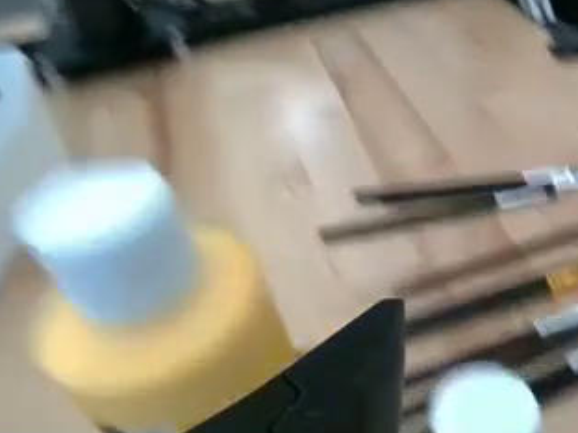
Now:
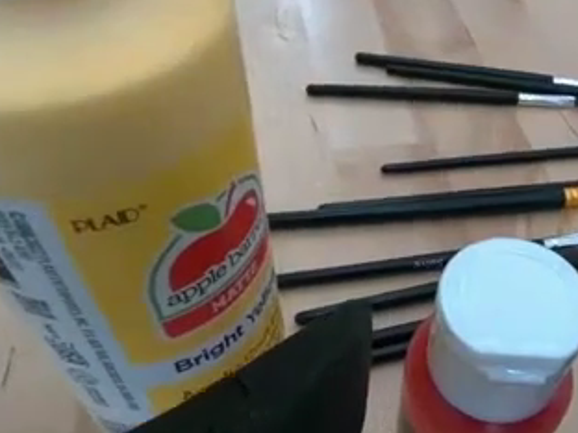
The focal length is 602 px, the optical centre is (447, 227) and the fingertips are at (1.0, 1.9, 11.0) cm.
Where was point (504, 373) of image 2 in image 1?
out of view
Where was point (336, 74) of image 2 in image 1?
[340, 214]
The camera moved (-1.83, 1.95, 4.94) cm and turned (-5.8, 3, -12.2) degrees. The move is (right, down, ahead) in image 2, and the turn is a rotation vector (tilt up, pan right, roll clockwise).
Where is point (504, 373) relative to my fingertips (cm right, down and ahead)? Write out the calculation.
Same point in image 1: out of view, so can't triangulate
Depth by eye ≈ 9.7 cm
Right of the camera = (x − centre x) × depth / focal length = (504 − 447) × 9.7 / 602 = 0.9 cm
Down from the camera = (y − centre y) × depth / focal length = (373 − 227) × 9.7 / 602 = 2.4 cm
From the fingertips = (right, down, depth) − fingertips = (0.9, 2.4, 9.7) − (1.0, 1.9, 11.0) = (-0.1, 0.5, -1.3) cm
Between the fingers? yes
